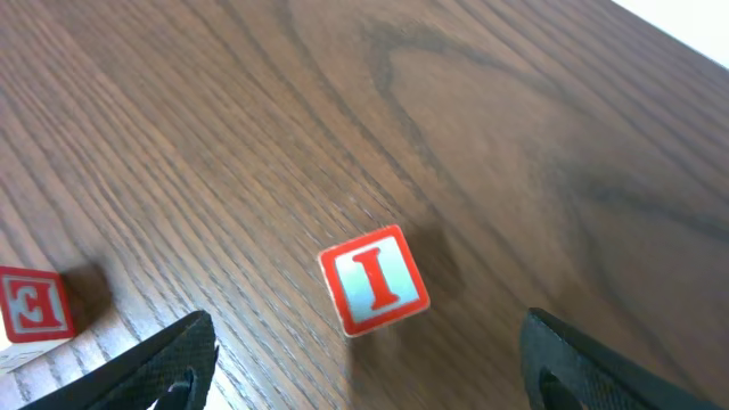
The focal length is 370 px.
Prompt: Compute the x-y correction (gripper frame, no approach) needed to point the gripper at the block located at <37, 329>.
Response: 11.9 cm to the left; 2.7 cm down

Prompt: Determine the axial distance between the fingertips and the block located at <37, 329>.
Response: 3.0 cm

